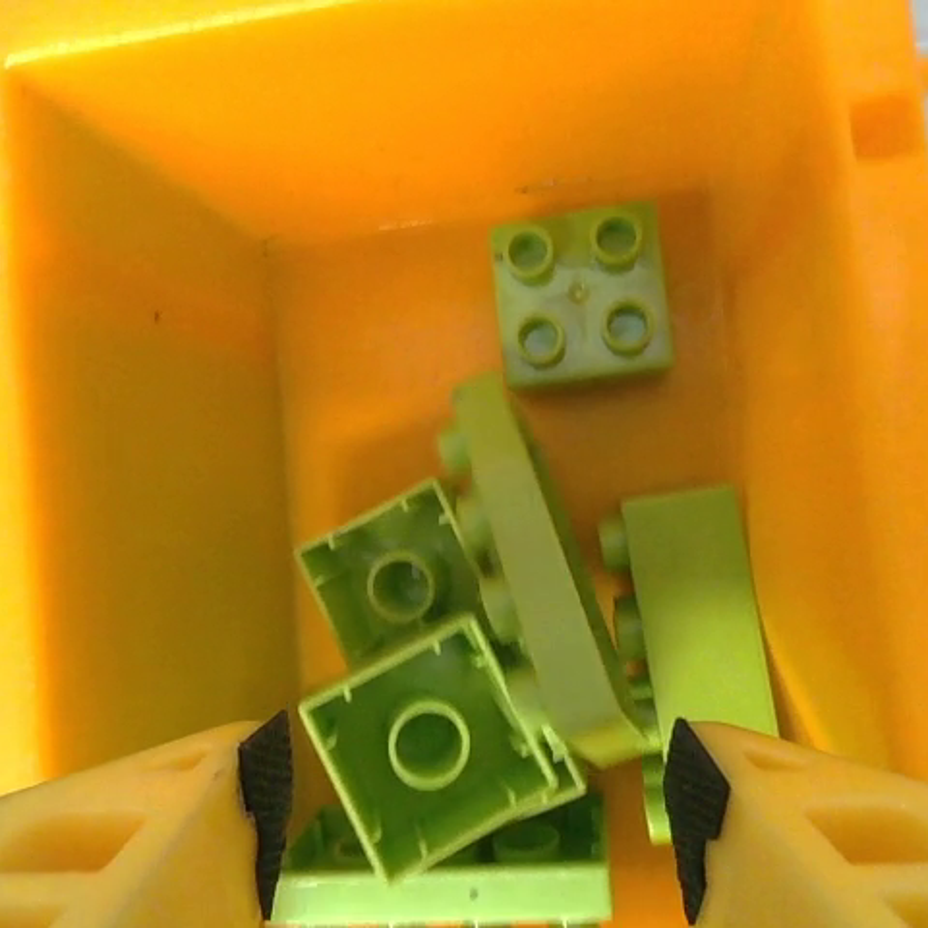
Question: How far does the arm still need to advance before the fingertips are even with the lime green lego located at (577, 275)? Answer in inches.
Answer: 2.9

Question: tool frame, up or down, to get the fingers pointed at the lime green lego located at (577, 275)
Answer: up

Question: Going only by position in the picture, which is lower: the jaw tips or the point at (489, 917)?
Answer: the point at (489, 917)

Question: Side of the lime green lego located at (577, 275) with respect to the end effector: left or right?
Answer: right

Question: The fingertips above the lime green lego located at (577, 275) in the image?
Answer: no

